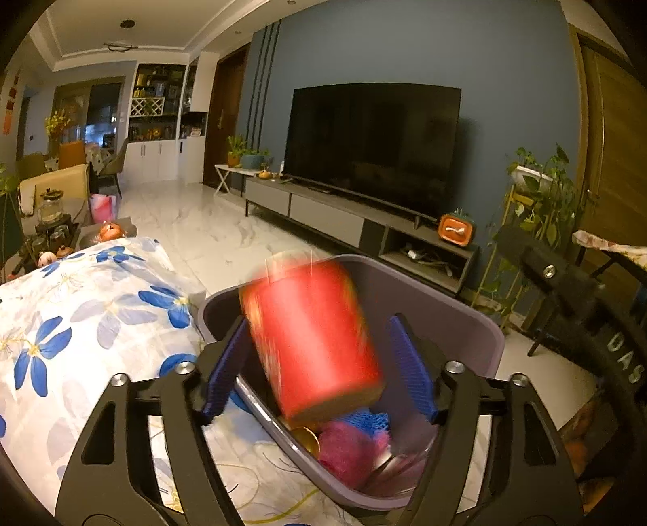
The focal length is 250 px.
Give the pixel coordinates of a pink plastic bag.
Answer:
[348,449]

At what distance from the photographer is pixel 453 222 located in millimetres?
1113

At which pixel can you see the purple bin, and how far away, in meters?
(425,291), 0.268 meters

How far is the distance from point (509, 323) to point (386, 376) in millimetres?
1441

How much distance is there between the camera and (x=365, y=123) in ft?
4.895

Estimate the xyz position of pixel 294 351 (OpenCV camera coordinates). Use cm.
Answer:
(-1.0, 3.6, 8.9)

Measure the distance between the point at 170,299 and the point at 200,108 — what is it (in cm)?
453.5

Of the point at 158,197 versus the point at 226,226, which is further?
the point at 158,197

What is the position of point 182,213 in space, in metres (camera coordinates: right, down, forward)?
(-1.440, -0.466, 2.261)

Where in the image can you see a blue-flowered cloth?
[81,324]

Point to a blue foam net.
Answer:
(364,419)

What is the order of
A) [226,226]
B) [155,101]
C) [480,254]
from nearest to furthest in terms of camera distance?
[480,254]
[226,226]
[155,101]

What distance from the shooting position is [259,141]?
2.609 meters

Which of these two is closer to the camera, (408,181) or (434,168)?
(434,168)

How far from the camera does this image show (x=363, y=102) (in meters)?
1.448

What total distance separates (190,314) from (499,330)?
1.107 ft

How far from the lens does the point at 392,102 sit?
1.310 meters

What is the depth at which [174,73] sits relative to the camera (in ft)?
9.952

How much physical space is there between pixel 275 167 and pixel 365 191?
4.210 feet

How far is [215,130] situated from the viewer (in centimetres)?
344.4

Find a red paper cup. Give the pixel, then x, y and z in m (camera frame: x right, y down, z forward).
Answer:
(311, 344), at (-0.003, 0.032, 0.088)

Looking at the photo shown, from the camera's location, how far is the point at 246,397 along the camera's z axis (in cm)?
12.5

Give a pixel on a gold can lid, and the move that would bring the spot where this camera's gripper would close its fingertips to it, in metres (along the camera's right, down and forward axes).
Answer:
[305,439], offset (-0.020, 0.215, 0.141)
